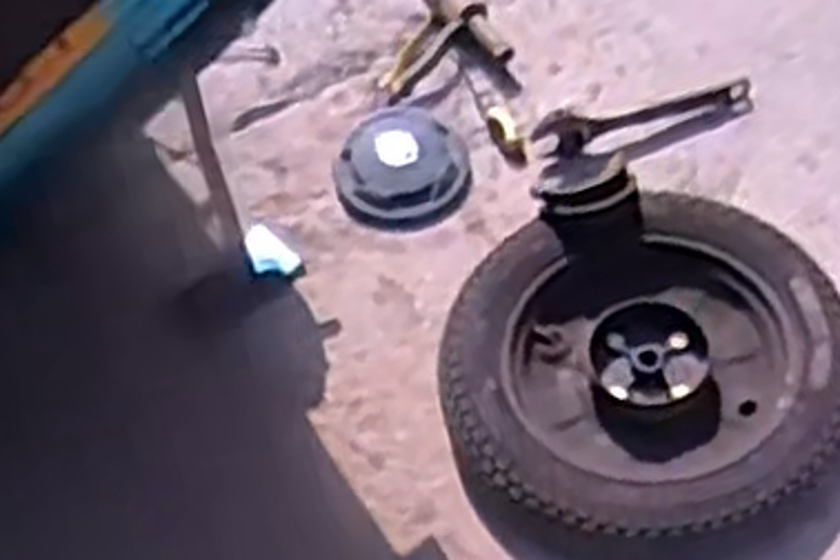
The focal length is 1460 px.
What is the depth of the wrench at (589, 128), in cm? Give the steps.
Edges: (528, 140), (750, 102)
Actual size parallel to the image plane ≈ 28.7 cm
Size in the image = sqrt((750 - 528)^2 + (140 - 102)^2) = 225 px
Distance = focal length * actual size / size in the image = 1460 * 28.7 / 225 = 186.2 cm
